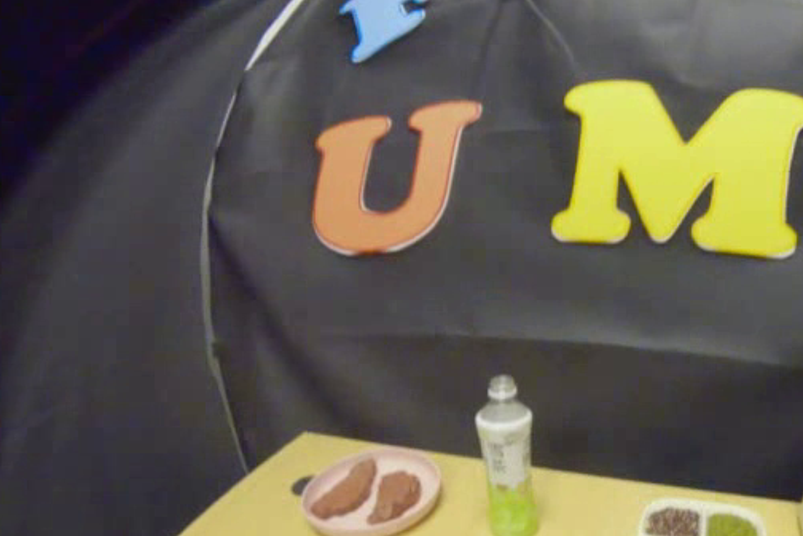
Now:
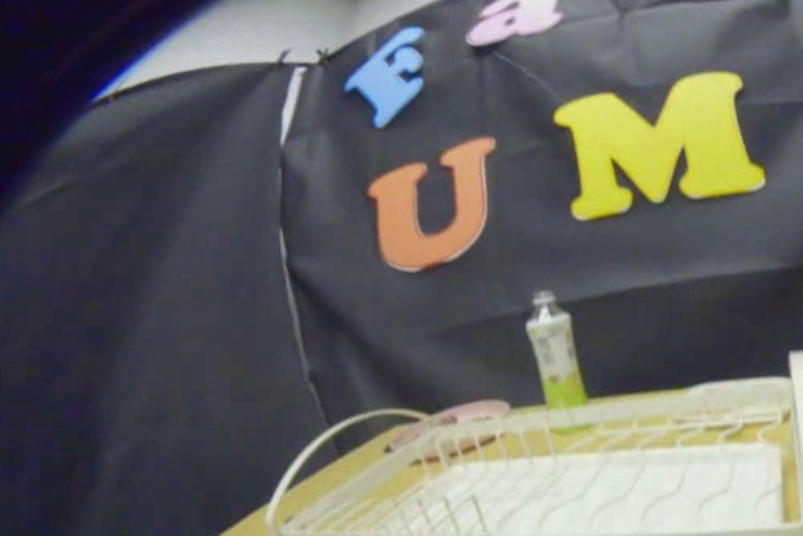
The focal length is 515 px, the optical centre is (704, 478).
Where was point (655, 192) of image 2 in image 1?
[660, 228]
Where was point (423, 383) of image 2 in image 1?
[336, 388]
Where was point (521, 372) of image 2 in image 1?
[453, 411]
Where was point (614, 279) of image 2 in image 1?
[580, 326]
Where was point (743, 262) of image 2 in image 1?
[733, 342]
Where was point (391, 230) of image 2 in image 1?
[331, 195]
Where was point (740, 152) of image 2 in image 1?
[778, 205]
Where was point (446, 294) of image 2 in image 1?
[379, 291]
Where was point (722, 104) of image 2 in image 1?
[780, 138]
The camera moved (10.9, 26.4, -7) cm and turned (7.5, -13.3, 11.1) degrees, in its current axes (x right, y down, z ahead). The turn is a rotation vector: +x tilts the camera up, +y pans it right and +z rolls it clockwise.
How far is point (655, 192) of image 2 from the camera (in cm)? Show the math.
Match in image 1: (660, 228)
Lens distortion: too large to triangulate
Depth by eye ≈ 76.0 cm
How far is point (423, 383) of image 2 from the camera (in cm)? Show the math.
Match in image 1: (336, 388)
Lens distortion: too large to triangulate
Depth by eye ≈ 91.8 cm
